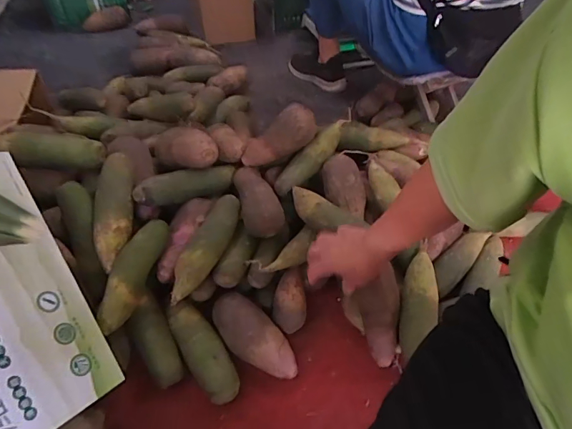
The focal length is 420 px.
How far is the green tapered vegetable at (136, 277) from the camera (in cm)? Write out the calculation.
Edges: (157, 219), (104, 334)
True size ≈ 19.5 cm
Size in pixels = √((157 − 104)² + (334 − 219)²) = 127 px
Distance from the camera = focal length × true size ÷ size in pixels = 420 × 19.5 ÷ 127 = 64.5 cm
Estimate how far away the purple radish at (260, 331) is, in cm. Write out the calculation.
Edges: (217, 299), (291, 379)
True size ≈ 17.7 cm
Size in pixels = √((291 − 217)² + (379 − 299)²) = 109 px
Distance from the camera = focal length × true size ÷ size in pixels = 420 × 17.7 ÷ 109 = 68.2 cm
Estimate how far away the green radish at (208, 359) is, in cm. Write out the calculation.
Edges: (177, 304), (229, 402)
True size ≈ 17.9 cm
Size in pixels = √((229 − 177)² + (402 − 304)²) = 111 px
Distance from the camera = focal length × true size ÷ size in pixels = 420 × 17.9 ÷ 111 = 67.7 cm
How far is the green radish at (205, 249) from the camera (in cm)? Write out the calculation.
Edges: (238, 199), (171, 302)
True size ≈ 20.3 cm
Size in pixels = √((238 − 171)² + (302 − 199)²) = 123 px
Distance from the camera = focal length × true size ÷ size in pixels = 420 × 20.3 ÷ 123 = 69.3 cm
